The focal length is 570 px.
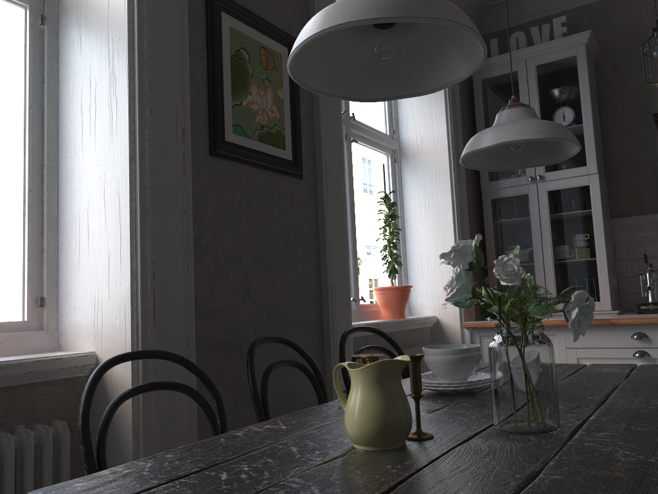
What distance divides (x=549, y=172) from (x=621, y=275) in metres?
0.89

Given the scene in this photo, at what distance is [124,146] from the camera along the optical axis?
169 cm

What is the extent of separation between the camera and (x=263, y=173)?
7.20 ft

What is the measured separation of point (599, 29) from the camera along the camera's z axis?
419cm

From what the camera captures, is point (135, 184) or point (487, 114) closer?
point (135, 184)

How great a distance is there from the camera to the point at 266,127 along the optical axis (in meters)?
2.23

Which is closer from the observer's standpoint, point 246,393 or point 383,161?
point 246,393

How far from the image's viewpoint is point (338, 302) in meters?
2.50

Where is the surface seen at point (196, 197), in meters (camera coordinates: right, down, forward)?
(-0.52, -0.17, 1.89)

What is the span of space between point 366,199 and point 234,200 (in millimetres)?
8848

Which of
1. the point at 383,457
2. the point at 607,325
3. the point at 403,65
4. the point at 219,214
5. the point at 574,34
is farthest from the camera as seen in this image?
the point at 574,34

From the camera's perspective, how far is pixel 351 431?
109 cm

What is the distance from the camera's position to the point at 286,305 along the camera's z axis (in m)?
2.23

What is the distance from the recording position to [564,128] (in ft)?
5.65

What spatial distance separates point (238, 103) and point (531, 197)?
2.52 meters

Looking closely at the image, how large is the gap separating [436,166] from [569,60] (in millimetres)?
1168

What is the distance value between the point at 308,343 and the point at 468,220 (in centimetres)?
209

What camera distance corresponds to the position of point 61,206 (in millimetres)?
1850

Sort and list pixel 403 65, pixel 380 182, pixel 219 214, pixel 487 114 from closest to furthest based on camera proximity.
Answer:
pixel 403 65
pixel 219 214
pixel 487 114
pixel 380 182

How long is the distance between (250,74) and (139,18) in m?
0.51

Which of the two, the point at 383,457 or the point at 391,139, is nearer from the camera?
the point at 383,457

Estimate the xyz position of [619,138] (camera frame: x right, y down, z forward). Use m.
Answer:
(1.90, -0.77, 4.07)

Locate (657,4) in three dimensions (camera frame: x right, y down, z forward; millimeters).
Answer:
(2130, -1698, 3995)
